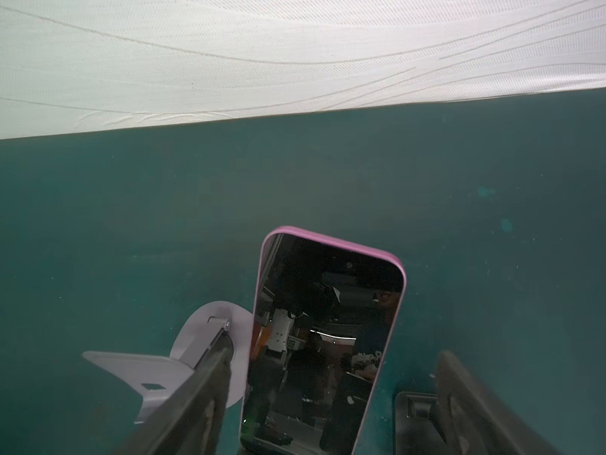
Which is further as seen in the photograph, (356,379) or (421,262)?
(421,262)

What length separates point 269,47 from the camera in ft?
0.911

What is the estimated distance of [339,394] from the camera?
0.140 meters

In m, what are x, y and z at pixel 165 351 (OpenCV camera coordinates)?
(-0.127, 0.109, 0.261)

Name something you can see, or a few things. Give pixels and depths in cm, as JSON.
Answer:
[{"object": "phone", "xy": [322, 334], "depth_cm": 13.1}]

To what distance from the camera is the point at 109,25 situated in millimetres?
260

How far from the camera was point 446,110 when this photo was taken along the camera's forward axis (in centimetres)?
32.5

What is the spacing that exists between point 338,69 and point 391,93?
8.6 cm

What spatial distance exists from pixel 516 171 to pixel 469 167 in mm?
58

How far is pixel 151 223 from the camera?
31.1 cm

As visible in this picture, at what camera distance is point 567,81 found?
319 millimetres

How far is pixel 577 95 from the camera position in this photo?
0.314 m

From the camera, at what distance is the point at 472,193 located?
28.0 cm

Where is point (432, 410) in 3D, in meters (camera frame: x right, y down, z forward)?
(0.103, 0.135, 0.194)

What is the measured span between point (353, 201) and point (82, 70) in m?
0.326

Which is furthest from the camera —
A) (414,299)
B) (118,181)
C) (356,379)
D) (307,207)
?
(118,181)

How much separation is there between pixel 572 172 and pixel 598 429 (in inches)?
10.02

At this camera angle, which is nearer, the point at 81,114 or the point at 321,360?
the point at 321,360
